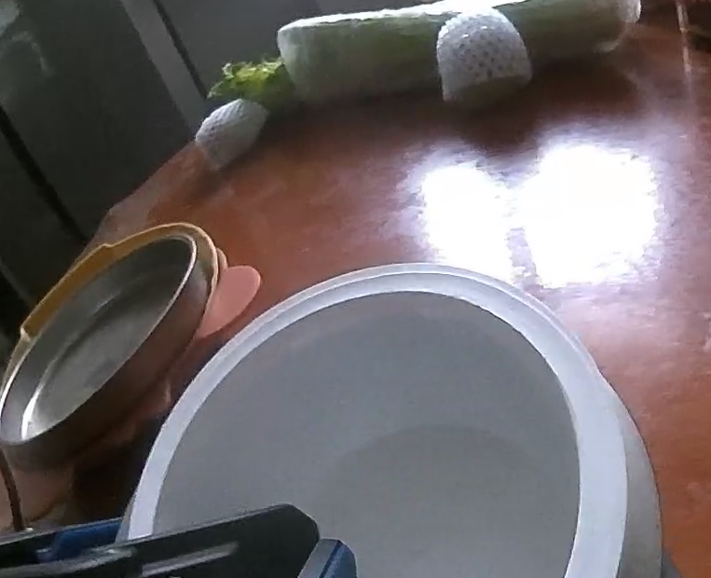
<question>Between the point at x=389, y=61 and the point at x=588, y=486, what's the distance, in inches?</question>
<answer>about 16.3 inches</answer>
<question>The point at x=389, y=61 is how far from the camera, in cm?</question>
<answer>about 43.7 centimeters</answer>
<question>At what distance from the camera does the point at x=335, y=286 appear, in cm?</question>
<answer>about 14.2 centimeters</answer>
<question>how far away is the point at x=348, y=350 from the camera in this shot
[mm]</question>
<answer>about 142 millimeters</answer>
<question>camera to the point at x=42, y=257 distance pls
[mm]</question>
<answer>about 1402 millimeters</answer>
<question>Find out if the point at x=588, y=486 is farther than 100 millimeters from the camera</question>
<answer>no</answer>
